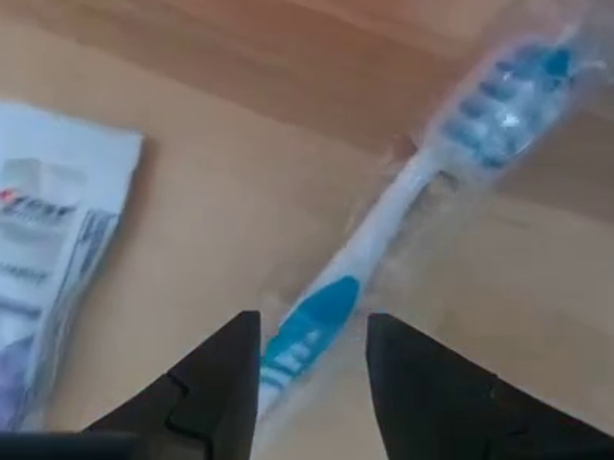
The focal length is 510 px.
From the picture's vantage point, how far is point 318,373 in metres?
0.13

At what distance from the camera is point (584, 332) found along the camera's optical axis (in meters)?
0.12

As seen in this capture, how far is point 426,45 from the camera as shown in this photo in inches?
4.90

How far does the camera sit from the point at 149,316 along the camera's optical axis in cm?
13.1

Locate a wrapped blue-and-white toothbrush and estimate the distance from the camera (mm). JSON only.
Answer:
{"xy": [405, 209], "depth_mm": 124}

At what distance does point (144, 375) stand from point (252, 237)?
0.05 meters

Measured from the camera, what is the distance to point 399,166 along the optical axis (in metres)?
0.13

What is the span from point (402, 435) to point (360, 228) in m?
0.05

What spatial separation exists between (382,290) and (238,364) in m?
0.06

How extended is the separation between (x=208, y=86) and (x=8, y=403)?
0.09 metres

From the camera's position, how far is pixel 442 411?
0.07 meters

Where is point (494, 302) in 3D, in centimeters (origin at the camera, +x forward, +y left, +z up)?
(12.5, -4.5, -1.7)

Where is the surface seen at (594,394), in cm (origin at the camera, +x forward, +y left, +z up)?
(12.4, -6.8, -3.9)

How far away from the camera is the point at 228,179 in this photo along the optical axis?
0.13 metres

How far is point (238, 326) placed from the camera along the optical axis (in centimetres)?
9.4
